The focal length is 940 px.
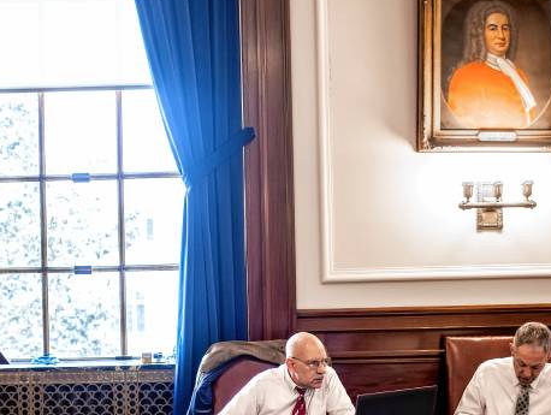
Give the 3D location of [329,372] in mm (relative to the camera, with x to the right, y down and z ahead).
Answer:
(240, 740, 4205)

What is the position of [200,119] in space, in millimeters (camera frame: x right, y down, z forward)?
(-401, -468, 5047)

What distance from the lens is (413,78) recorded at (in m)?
5.06

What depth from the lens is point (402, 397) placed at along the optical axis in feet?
11.5

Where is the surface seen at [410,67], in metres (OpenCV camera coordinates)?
(0.72, -0.75, 5.06)

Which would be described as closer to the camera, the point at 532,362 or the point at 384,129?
the point at 532,362

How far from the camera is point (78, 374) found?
197 inches

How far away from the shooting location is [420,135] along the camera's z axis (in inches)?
197

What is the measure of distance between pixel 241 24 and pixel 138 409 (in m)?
2.12

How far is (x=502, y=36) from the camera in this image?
198 inches

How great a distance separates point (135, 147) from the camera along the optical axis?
5367 mm

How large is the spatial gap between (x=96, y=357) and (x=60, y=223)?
2.59 feet

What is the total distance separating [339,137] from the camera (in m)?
5.05

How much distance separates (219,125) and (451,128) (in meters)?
1.24

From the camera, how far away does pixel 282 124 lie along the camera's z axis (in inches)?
197

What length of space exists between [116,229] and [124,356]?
0.72m

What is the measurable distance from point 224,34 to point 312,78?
1.74 feet

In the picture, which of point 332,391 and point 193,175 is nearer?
point 332,391

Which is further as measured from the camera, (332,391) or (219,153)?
(219,153)

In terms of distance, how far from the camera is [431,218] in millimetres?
5060

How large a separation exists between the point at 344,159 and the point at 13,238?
1922 millimetres
